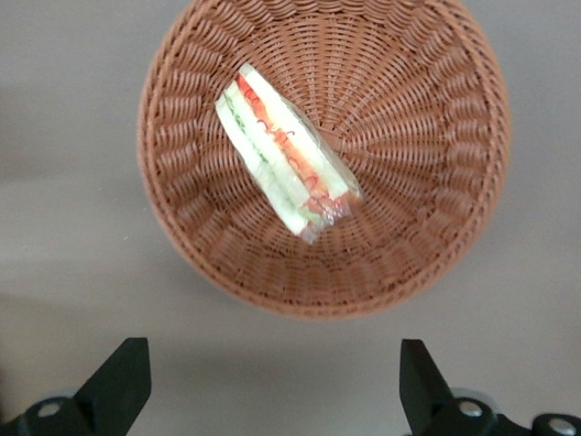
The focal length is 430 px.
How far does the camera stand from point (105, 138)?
39.5cm

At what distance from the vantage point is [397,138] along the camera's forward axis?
14.32 inches

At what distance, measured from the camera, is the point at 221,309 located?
440mm

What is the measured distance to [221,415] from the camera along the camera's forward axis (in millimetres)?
478

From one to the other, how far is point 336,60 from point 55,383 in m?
0.444

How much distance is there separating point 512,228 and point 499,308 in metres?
0.086

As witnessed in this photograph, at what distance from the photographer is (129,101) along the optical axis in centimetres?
38.4

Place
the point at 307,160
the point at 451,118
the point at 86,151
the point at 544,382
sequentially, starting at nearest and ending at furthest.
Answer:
the point at 307,160
the point at 451,118
the point at 86,151
the point at 544,382

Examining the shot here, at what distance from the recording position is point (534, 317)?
0.425 m

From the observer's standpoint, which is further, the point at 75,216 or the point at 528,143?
the point at 75,216

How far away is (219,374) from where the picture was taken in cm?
46.3

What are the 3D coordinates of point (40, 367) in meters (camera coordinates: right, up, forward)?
(-0.267, -0.159, 0.470)

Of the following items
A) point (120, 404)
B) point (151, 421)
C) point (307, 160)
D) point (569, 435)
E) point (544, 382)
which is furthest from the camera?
point (151, 421)

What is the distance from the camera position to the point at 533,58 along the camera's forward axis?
355mm

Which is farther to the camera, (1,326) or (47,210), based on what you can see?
(1,326)

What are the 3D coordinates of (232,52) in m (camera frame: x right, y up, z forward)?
(-0.048, 0.139, 0.355)

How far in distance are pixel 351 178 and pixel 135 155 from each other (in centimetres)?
21.0

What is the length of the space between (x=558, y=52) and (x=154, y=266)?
0.420 meters

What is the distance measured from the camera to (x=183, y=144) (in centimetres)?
36.8

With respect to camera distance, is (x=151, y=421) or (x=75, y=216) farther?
(x=151, y=421)

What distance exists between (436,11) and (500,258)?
0.239m

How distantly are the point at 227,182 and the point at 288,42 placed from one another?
131mm

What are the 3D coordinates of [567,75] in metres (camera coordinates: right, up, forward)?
(0.242, 0.125, 0.357)
